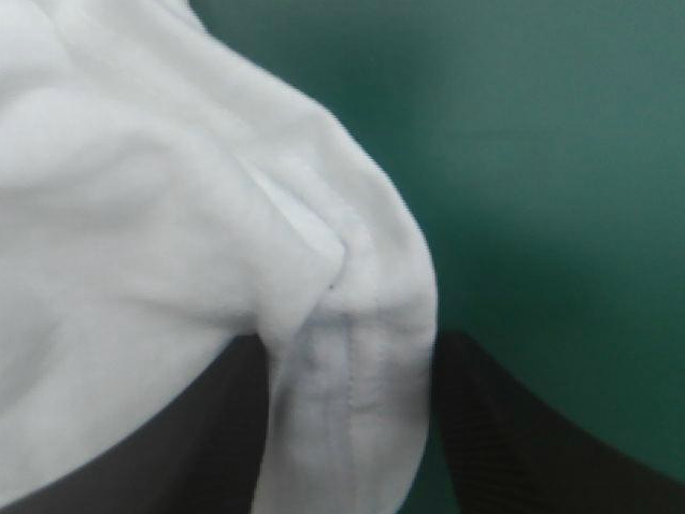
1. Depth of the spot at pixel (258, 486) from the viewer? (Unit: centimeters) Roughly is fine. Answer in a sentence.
The spot at pixel (258, 486) appears at a camera distance of 13 cm.
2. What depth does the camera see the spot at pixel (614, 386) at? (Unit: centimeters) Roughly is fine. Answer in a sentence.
From the viewpoint of this photo, the spot at pixel (614, 386) is 12 cm away.
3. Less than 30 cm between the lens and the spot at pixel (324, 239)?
yes
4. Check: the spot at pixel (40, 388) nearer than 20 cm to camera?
yes
